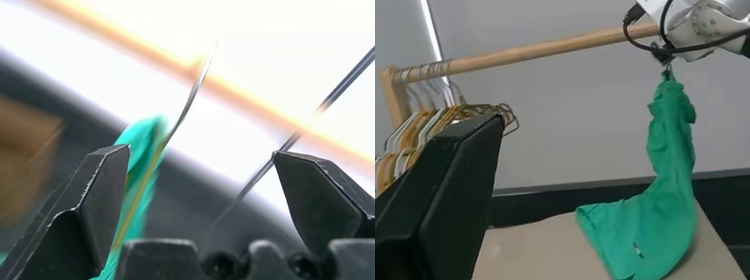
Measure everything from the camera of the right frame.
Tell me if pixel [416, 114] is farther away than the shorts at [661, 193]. Yes
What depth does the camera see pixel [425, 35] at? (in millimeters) Approximately 1421 mm.
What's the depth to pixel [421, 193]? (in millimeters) The depth is 69 mm.
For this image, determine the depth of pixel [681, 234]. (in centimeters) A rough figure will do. Close to 53 cm.
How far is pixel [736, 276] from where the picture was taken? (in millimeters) Estimated at 454 mm.
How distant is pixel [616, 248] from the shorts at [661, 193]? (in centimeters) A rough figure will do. Looks like 10 cm.
